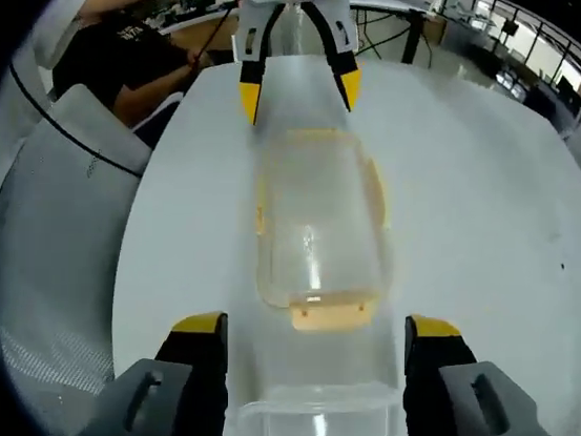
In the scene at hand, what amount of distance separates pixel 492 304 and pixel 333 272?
171mm

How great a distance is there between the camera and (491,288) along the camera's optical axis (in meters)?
0.147

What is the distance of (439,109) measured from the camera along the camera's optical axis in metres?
0.281

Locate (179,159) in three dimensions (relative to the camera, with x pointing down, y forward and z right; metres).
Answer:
(-0.074, 0.250, -0.142)

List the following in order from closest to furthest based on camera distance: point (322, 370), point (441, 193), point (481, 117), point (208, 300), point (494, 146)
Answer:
point (322, 370)
point (208, 300)
point (441, 193)
point (494, 146)
point (481, 117)

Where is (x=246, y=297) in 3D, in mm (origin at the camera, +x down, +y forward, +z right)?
(64, 168, -36)

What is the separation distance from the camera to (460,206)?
193 mm

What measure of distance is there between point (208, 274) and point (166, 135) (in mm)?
232

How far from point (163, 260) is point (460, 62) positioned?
14.715 feet

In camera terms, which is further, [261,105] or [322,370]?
[261,105]

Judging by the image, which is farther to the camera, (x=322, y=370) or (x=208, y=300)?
(x=208, y=300)

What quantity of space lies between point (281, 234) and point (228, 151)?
12.5 cm

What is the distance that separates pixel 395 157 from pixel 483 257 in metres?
0.152

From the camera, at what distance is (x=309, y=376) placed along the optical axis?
0.135m

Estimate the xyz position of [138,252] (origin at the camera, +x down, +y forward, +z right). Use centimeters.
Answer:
(3.6, 19.5, -16.3)

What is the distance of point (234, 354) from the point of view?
14.7 centimetres

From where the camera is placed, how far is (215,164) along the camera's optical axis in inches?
9.39

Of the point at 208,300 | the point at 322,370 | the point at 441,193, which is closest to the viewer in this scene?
the point at 322,370

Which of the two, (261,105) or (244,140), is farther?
(261,105)

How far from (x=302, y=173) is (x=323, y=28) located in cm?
14.8

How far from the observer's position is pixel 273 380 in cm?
13.5

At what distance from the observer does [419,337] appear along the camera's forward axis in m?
0.075

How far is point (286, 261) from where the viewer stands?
18.0cm
